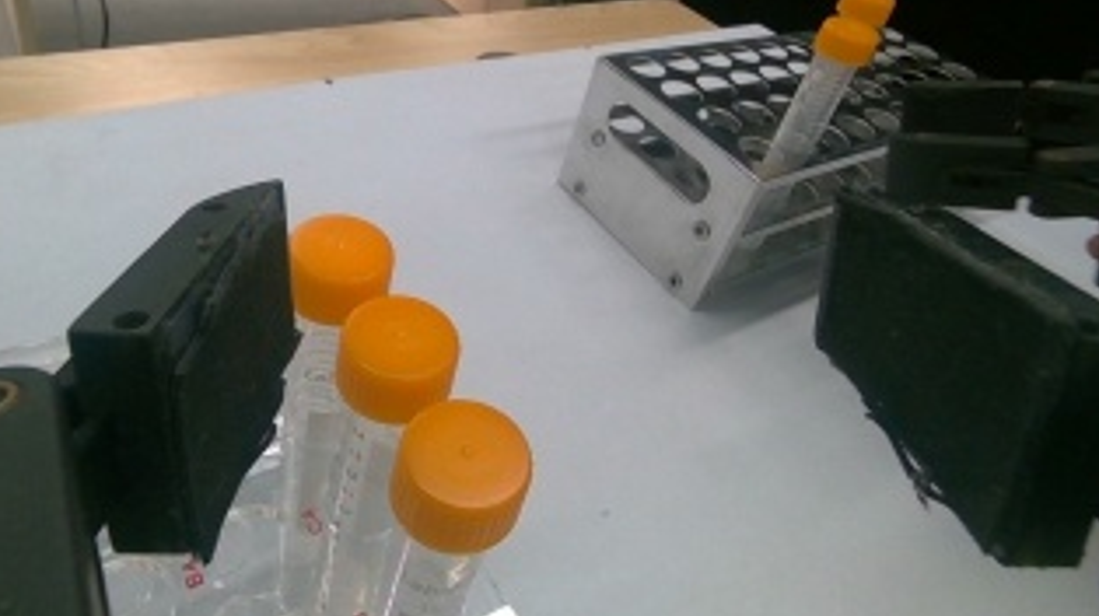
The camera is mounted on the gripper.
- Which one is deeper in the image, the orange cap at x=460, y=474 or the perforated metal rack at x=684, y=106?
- The perforated metal rack.
